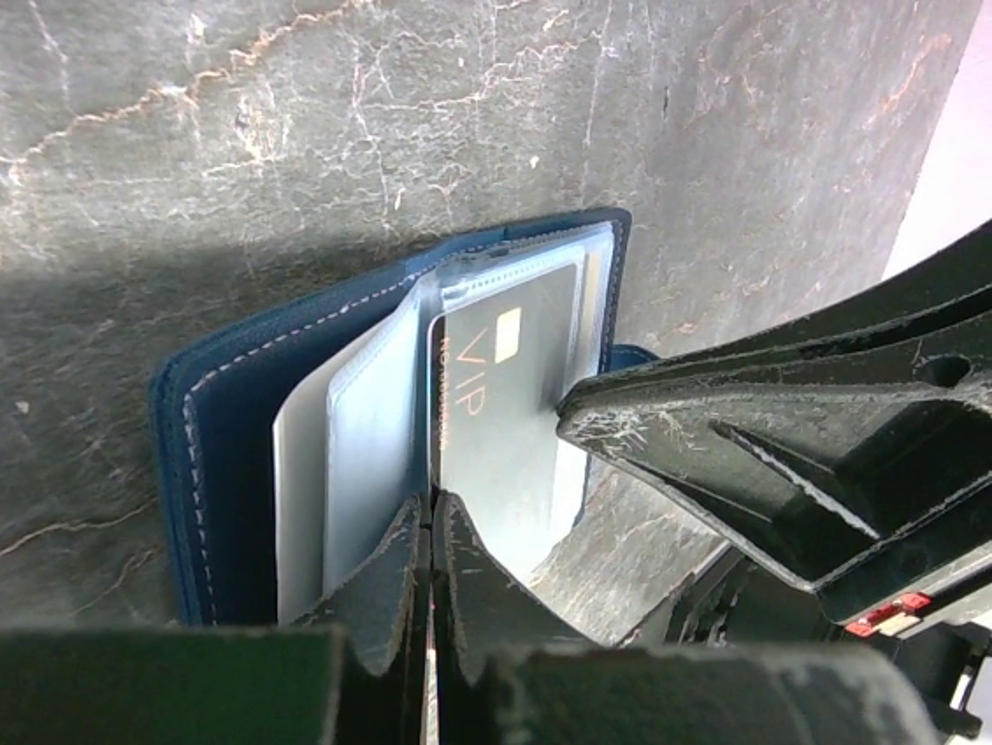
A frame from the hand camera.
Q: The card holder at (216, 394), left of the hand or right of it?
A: It's left for the card holder at (216, 394).
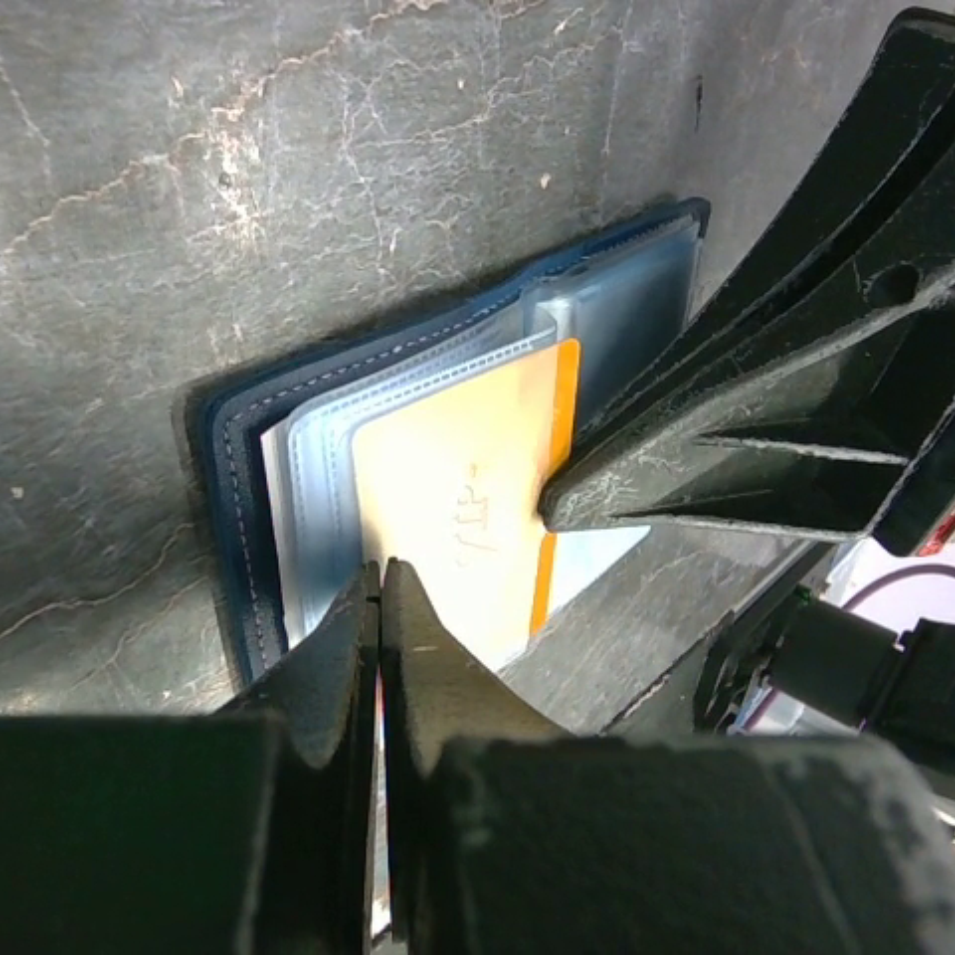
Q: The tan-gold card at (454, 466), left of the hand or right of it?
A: It's right for the tan-gold card at (454, 466).
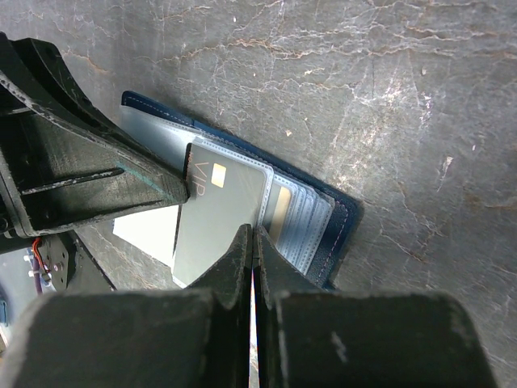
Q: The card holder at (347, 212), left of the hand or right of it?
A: It's right for the card holder at (347, 212).
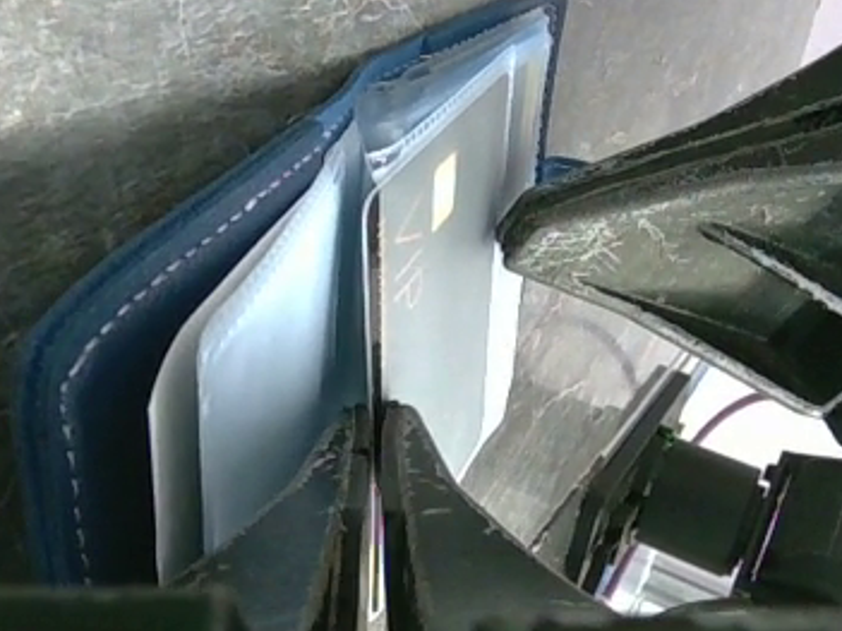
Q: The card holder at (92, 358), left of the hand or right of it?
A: It's left for the card holder at (92, 358).
